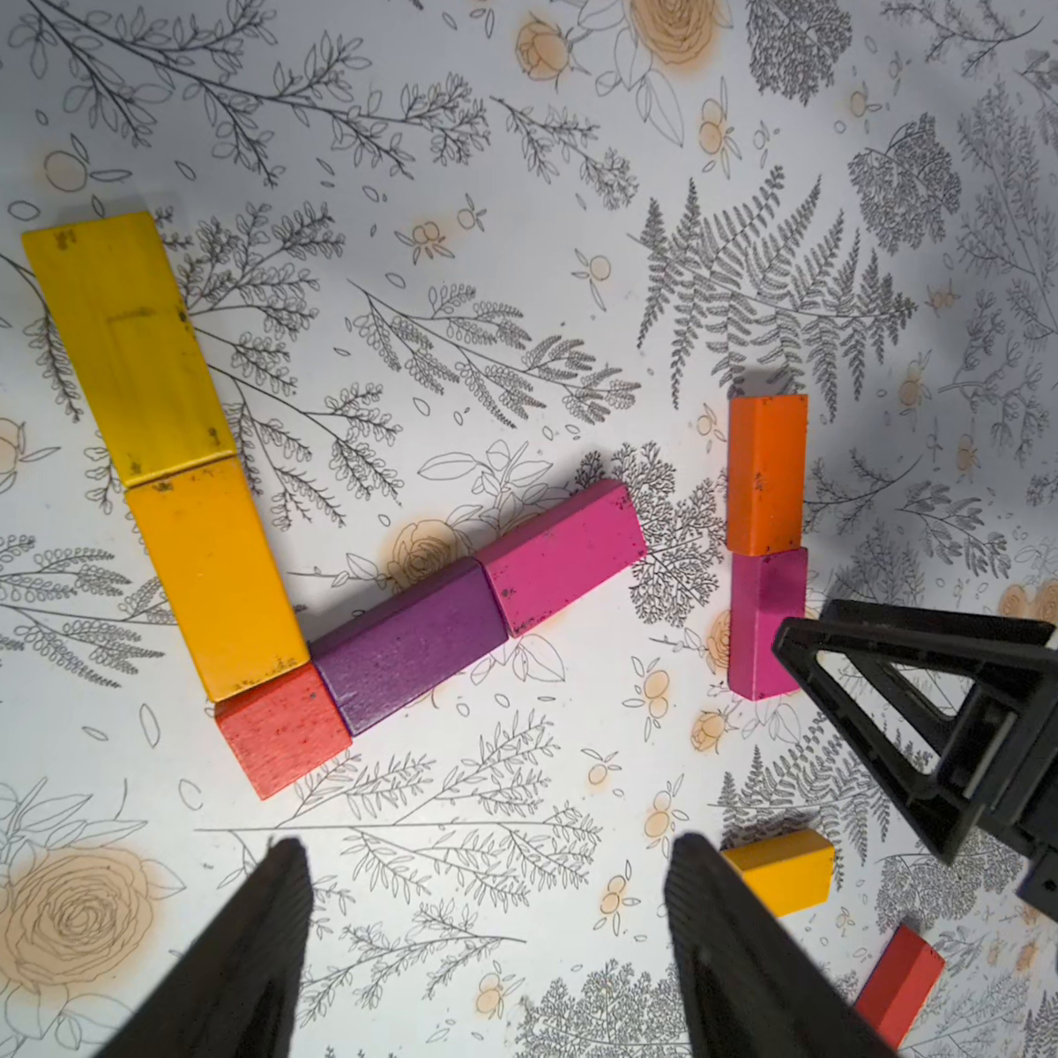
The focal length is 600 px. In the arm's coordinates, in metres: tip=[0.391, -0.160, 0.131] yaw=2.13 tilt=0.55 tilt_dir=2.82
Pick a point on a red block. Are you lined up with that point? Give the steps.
Red block: pixel (283, 734)
Going straight down, the gripper lands at: (345, 660)
Offset right in the picture ≈ -0.019 m
Offset up in the picture ≈ -0.017 m
Picture right, in the arm's axes = (cos(yaw), sin(yaw)) = (cos(2.13), sin(2.13)) = (-0.531, 0.848)
Picture up, in the arm's axes = (-sin(yaw), cos(yaw)) = (-0.848, -0.531)
Move = offset right · picture right + offset up · picture up = -0.019 · (-0.531, 0.848) + (-0.017) · (-0.848, -0.531) = (0.025, -0.007) m
Target = tip + move = (0.391, -0.160) + (0.025, -0.007) = (0.416, -0.167) m
Distance to move = √(0.025² + (-0.007)²) = 0.026 m
Lined up (within 0.02 m)? 0.026 ≥ 0.02, so no
